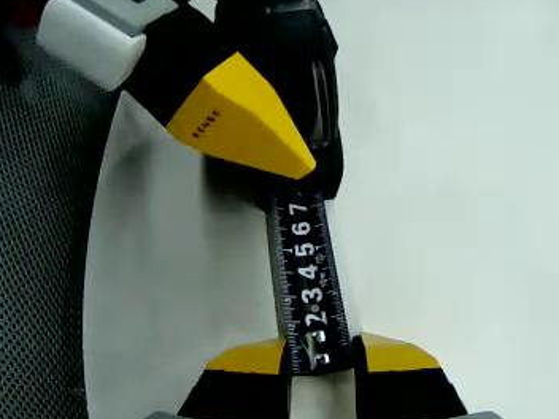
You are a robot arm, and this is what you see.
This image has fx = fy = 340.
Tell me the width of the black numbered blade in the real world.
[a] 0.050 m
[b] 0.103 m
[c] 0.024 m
c
